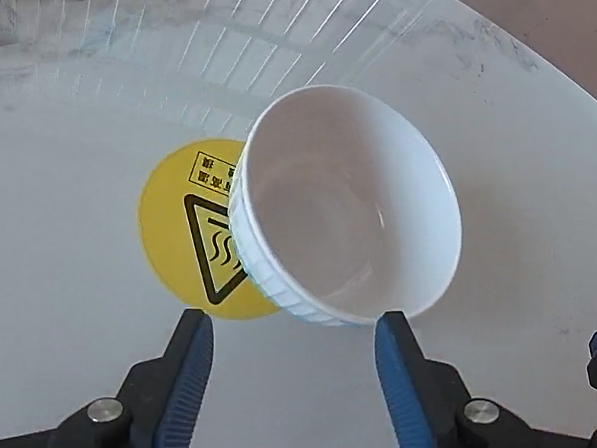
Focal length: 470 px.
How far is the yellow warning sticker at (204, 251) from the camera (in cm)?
24.3
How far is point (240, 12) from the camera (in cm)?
30.4
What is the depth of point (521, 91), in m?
0.447
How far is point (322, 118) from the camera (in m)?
0.229
